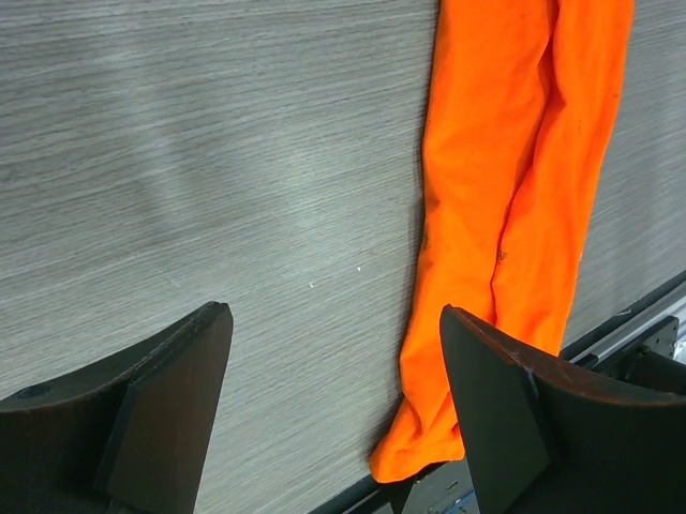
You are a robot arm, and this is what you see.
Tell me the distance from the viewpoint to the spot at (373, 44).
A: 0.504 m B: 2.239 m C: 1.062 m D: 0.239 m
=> D
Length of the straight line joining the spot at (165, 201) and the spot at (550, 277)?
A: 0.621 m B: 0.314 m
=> B
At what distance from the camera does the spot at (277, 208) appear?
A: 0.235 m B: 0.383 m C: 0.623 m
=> A
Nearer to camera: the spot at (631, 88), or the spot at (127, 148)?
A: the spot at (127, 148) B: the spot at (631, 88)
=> A
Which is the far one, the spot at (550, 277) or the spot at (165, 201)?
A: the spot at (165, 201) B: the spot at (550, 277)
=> B
